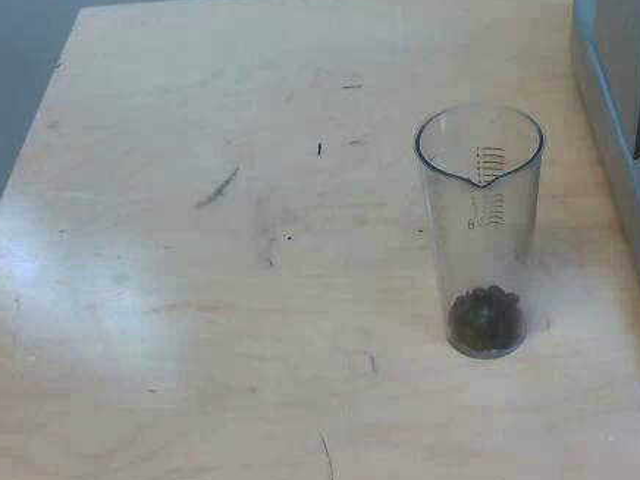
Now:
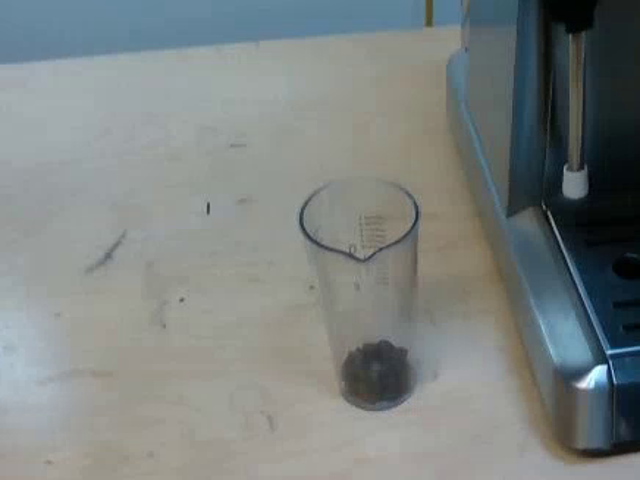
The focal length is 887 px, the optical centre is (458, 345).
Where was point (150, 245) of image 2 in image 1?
[260, 183]
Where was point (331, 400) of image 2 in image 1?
[436, 344]
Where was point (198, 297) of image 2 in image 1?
[306, 236]
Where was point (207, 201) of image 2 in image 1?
[319, 142]
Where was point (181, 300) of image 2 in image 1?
[288, 238]
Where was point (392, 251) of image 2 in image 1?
[512, 181]
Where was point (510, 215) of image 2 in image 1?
[637, 156]
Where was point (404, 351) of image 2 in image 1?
[515, 298]
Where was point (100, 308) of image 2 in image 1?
[209, 243]
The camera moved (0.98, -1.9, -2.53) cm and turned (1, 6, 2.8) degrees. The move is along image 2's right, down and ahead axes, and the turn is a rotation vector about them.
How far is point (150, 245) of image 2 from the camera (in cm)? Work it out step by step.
In image 1: (260, 183)
Lens distortion: small
With the camera's turn undone = (260, 183) rotated by (-1, -6, -2.8) degrees = (153, 207)
Shift in y = 207 - 245 = -38 px
Pixels from centre = 207 - 345 = -138 px
Depth = (focal length * move down - pixels from centre * move ahead) / shift = (887 * (-1.9) - (-138) * (-2.53)) / (-38) = (-1685.3 - 349.14) / (-38) = -2034.44 / (-38) = 53.5 cm
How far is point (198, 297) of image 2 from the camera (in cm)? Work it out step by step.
In image 1: (306, 236)
Lens distortion: small
With the camera's turn undone = (306, 236) rotated by (-1, -6, -2.8) degrees = (204, 259)
Shift in y = 259 - 297 = -38 px
Pixels from centre = 259 - 345 = -86 px
Depth = (focal length * move down - pixels from centre * move ahead) / shift = (887 * (-1.9) - (-86) * (-2.53)) / (-38) = (-1685.3 - 217.58) / (-38) = -1902.88 / (-38) = 50.1 cm
